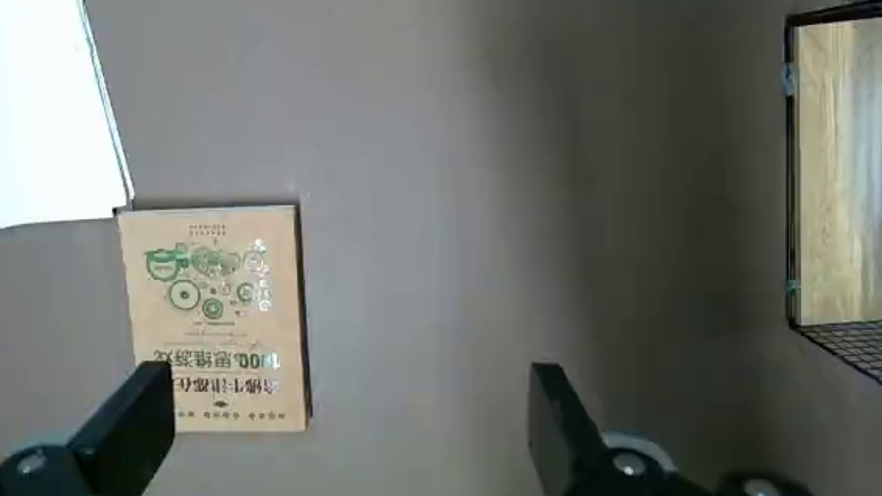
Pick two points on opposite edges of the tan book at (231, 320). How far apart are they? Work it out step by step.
Physical size ~ 17.2 cm
Edges: (133, 326), (300, 316)
Size in the image = sqrt((300 - 133)**2 + (326 - 316)**2) = 167 px
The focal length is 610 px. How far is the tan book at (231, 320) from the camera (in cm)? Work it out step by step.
Depth = focal length * physical size / size in the image = 610 * 17.2 / 167 = 62.8 cm
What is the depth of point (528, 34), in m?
0.557
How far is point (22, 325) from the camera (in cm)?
62.1
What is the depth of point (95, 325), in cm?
61.8
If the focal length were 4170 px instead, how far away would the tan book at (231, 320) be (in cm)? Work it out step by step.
Depth = focal length * physical size / size in the image = 4170 * 17.2 / 167 = 429.5 cm
